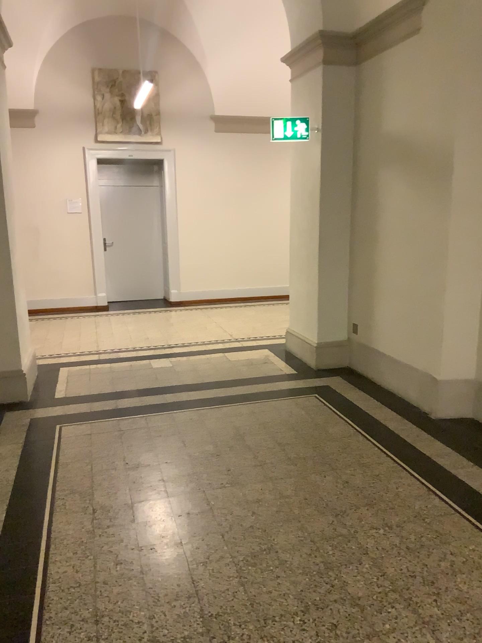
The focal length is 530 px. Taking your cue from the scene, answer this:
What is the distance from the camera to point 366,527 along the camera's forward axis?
2.62 metres

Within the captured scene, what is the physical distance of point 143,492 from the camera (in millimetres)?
2967

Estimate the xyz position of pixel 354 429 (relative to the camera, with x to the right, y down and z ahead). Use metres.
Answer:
(0.81, 0.81, 3.78)

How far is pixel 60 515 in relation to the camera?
9.02ft

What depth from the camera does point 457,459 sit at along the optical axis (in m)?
3.24

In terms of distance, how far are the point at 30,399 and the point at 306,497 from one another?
101 inches

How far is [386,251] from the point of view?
4.50 metres

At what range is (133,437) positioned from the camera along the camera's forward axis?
12.1ft

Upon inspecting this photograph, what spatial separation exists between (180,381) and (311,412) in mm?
1298

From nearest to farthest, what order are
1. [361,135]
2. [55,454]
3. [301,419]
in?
[55,454] → [301,419] → [361,135]

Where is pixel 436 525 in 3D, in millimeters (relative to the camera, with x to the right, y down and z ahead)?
(968, 1035, 2627)

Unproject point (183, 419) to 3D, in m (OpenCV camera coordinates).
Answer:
(-0.42, 0.79, 4.00)

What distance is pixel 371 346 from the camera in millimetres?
4871

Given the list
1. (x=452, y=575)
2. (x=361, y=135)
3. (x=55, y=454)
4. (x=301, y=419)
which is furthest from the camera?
(x=361, y=135)

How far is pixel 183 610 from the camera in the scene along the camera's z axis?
6.88 feet

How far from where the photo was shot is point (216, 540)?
254 centimetres

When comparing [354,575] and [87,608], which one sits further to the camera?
[354,575]

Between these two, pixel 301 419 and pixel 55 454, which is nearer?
pixel 55 454

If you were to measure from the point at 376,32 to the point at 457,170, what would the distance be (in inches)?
66.6

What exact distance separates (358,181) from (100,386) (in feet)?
9.72

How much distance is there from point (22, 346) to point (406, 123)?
3.57 m

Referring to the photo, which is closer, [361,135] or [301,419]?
[301,419]

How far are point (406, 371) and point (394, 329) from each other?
38 centimetres
